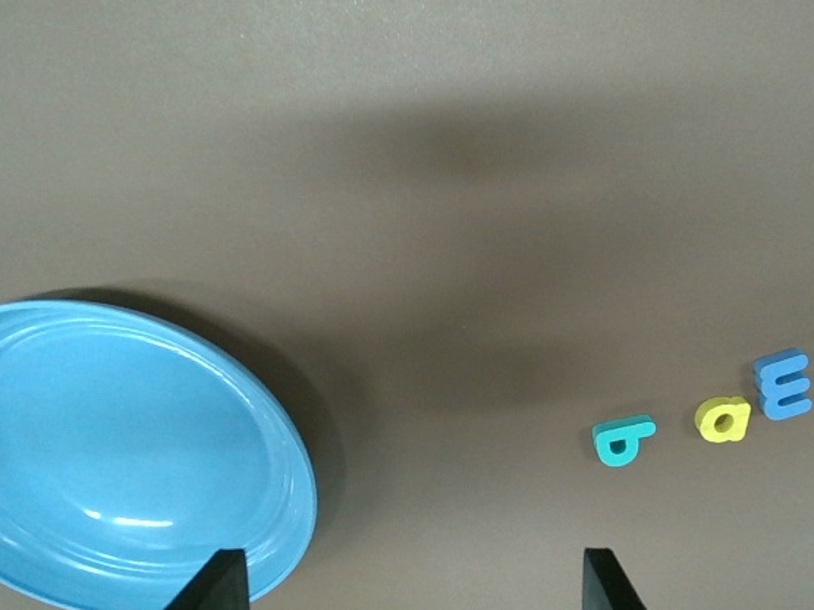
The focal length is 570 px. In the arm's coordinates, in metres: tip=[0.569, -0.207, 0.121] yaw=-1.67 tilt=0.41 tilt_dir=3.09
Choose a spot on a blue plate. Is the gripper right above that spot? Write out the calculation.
Blue plate: at (137, 456)
Going straight down, the gripper lands at: (425, 350)
Error right in the image ~ -0.150 m
Error up in the image ~ -0.053 m
Image right, in the arm's axes = (cos(yaw), sin(yaw)) = (cos(-1.67), sin(-1.67)) = (-0.099, -0.995)
Image up, in the arm's axes = (-sin(yaw), cos(yaw)) = (0.995, -0.099)
Move = error right * image right + error up * image up = -0.150 * (-0.099, -0.995) + (-0.053) * (0.995, -0.099) = (-0.038, 0.154) m
New position = tip + move = (0.569, -0.207) + (-0.038, 0.154) = (0.531, -0.053) m
Distance to move = sqrt((-0.038)**2 + 0.154**2) = 0.159 m
Lined up (within 0.02 m)? 0.159 >= 0.02, so no
